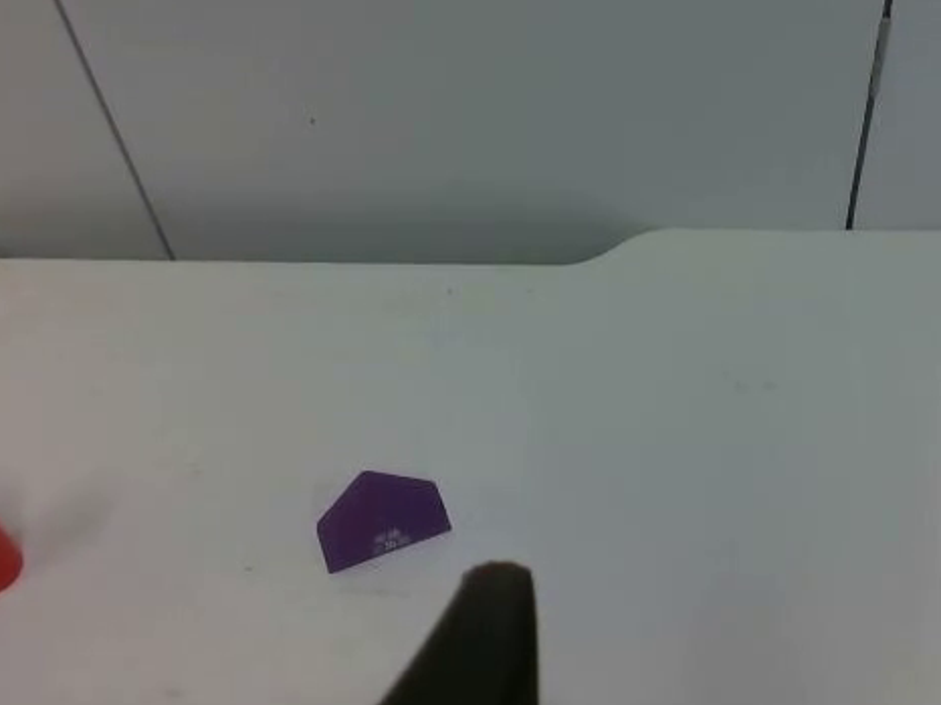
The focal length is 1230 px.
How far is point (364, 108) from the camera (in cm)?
65.9
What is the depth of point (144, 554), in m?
0.59
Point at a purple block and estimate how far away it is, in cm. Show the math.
Position in the image: (386, 514)
Endpoints: (318, 533), (436, 490)
Apparent size = √((436 - 318)² + (533 - 490)²) = 126 px
True size ≈ 5.9 cm
Distance from the camera = focal length × true size / apparent size = 1230 × 5.9 / 126 = 57.6 cm
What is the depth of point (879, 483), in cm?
59.9
